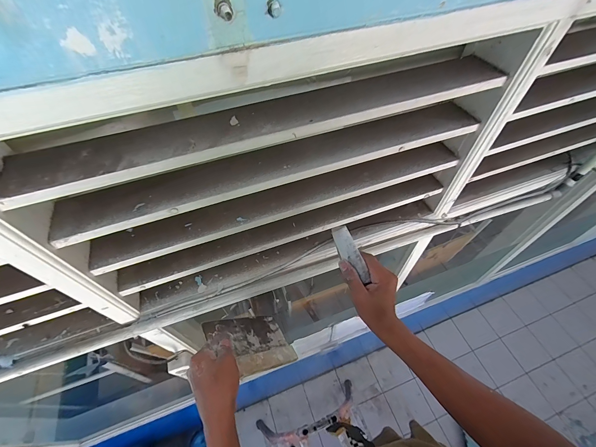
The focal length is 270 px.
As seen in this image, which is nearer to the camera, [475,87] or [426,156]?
[475,87]

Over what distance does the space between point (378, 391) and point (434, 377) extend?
7.339 feet

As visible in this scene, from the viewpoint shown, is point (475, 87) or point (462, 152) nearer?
point (475, 87)

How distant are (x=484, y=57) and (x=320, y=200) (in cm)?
36.5

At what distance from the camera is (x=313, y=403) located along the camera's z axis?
2202 millimetres

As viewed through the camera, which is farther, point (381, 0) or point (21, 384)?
point (21, 384)

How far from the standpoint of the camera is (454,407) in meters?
0.392

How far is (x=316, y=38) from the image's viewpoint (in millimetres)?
272

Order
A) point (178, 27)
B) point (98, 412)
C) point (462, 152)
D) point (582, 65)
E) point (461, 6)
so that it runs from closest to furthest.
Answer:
point (178, 27) → point (461, 6) → point (462, 152) → point (582, 65) → point (98, 412)

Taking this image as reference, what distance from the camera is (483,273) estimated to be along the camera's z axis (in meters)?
1.578

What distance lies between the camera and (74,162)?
0.339 meters

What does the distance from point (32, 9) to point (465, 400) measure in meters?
0.606

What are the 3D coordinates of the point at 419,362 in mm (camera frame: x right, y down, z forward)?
(184, 210, 414)

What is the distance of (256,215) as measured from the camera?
0.500m

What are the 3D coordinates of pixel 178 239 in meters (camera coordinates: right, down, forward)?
(-0.206, 0.028, 0.471)

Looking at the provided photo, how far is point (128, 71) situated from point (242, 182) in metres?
0.211

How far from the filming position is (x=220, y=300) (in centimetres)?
58.9

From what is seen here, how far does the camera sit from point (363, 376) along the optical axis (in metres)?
2.328

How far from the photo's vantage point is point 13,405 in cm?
112.0

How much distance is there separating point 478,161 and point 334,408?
7.536 ft

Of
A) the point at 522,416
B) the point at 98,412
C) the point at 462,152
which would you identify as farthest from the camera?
the point at 98,412

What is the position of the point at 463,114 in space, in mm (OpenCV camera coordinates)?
(318, -210, 527)

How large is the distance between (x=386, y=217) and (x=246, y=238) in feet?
1.139
